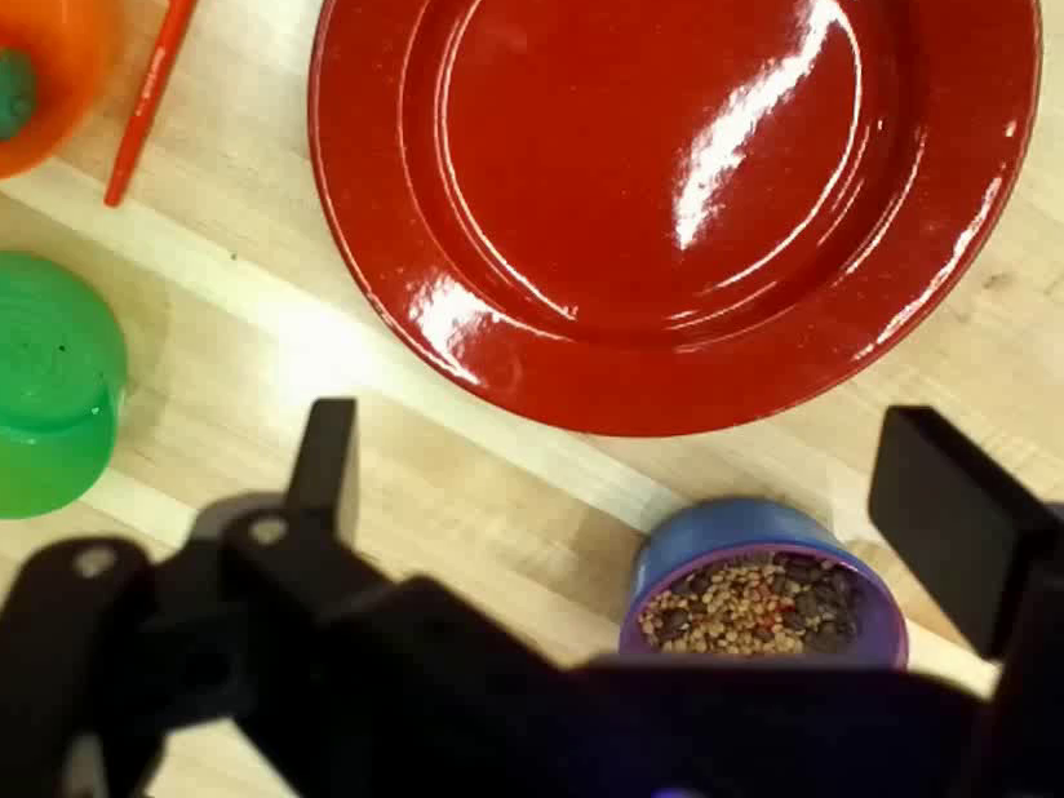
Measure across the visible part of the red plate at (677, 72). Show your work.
True size: about 25.8 cm
Opposite edges: (313, 151), (1023, 151)
Size in pixels = 1023 - 313 = 710 px
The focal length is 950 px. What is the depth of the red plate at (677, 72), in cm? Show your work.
Depth = focal length * true size / size in pixels = 950 * 25.8 / 710 = 34.5 cm
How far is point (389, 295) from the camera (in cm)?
38.0
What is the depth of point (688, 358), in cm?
39.5
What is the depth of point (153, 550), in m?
0.476
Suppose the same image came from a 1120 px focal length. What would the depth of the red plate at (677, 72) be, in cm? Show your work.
Depth = focal length * true size / size in pixels = 1120 * 25.8 / 710 = 40.7 cm
